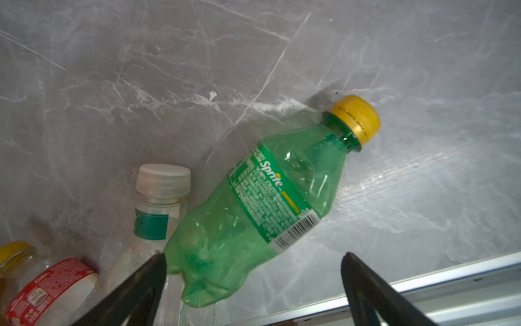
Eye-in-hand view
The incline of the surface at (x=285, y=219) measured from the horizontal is 11 degrees.
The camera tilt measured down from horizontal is 75 degrees.
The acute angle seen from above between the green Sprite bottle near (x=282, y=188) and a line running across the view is 42 degrees.
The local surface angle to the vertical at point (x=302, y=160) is 61 degrees.
